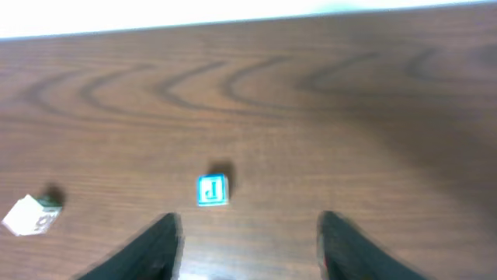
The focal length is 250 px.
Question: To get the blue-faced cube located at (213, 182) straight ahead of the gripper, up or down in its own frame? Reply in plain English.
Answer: For pointing at the blue-faced cube located at (213, 182), the required vertical shift in the end effector's frame is down.

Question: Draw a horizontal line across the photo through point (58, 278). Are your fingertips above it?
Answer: Yes.

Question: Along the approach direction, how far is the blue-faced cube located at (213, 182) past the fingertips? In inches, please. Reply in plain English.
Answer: The along-axis distance from the fingertips to the blue-faced cube located at (213, 182) works out to 6.4 in.

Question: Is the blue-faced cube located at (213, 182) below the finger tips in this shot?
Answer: No.

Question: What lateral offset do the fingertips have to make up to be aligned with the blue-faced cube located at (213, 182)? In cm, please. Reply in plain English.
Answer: Compared with the fingertips, the blue-faced cube located at (213, 182) sits off to the side by 3.8 cm left.

